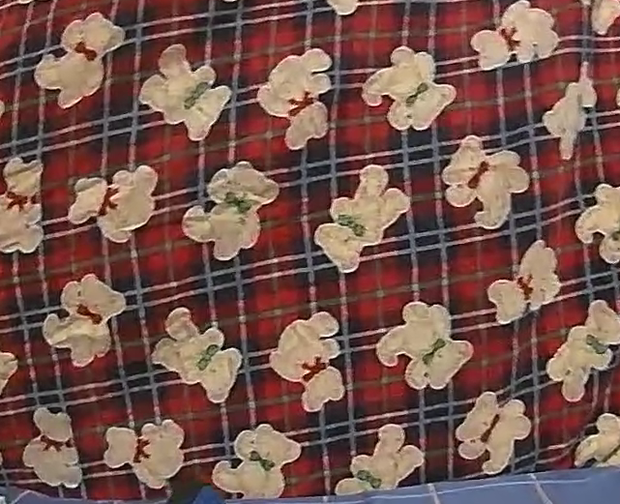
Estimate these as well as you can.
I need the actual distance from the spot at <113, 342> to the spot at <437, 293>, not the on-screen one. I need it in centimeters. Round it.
It's about 27 centimeters.
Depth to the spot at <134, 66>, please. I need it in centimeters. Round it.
Roughly 46 centimeters.
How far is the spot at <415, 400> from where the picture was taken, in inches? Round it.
19 inches from the camera.
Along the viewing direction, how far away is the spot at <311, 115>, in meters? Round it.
Close to 0.47 meters.
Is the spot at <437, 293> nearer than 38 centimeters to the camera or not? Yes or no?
no
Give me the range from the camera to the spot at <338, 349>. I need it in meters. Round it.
About 0.48 meters.
